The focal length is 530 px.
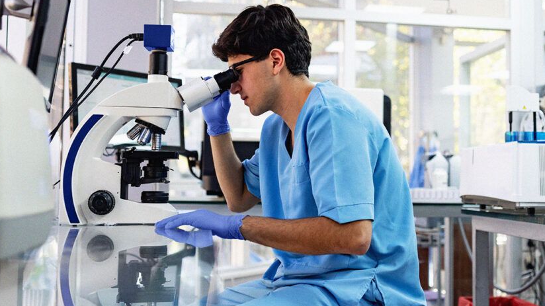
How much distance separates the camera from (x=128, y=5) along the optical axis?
350cm

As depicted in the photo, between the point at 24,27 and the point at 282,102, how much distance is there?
4.53 feet

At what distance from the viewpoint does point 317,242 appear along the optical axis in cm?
103

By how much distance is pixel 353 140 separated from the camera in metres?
1.08

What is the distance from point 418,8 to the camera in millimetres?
4246

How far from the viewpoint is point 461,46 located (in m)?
4.31

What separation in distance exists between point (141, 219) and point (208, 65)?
8.24 ft

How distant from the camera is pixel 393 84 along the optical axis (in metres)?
4.24

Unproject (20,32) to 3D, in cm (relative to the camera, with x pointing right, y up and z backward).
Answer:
(-102, 49, -220)

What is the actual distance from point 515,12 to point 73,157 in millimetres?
3837

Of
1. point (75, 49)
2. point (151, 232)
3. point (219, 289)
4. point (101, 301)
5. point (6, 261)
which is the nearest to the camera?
point (6, 261)

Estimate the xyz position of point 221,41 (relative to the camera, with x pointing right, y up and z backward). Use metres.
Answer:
(-0.13, 0.28, -1.33)

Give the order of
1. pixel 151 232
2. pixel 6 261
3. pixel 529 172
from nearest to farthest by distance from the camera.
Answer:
pixel 6 261, pixel 151 232, pixel 529 172

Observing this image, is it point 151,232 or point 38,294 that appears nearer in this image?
point 38,294

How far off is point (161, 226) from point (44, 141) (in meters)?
0.91

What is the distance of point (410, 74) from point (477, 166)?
7.05 feet

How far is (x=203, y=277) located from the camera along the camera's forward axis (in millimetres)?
864

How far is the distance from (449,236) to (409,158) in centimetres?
106

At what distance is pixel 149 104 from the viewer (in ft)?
4.48

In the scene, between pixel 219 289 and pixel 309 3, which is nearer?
pixel 219 289

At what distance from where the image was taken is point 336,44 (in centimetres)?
411

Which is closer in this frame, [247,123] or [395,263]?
[395,263]

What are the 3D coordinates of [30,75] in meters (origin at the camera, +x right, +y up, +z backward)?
(-0.15, 0.05, -0.34)
